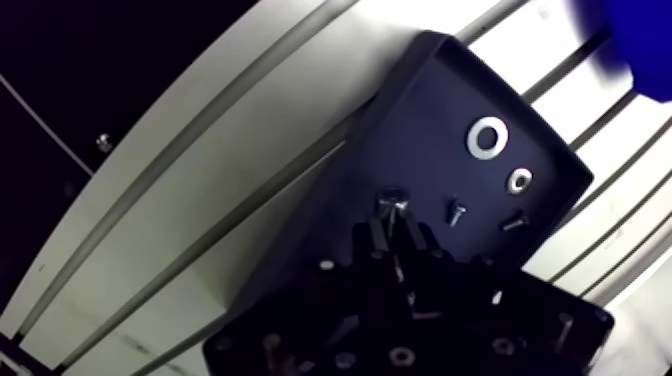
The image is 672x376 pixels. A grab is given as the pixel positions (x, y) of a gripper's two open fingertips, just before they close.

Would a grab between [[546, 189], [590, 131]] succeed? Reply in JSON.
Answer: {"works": false, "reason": "off_balance"}

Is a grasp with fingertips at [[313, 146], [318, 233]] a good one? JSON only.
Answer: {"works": false, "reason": "slips"}

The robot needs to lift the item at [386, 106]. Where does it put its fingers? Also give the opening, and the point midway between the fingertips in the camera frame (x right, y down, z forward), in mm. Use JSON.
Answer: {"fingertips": [[465, 118], [517, 48]], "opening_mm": 45, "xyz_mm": [83, -53, 168]}

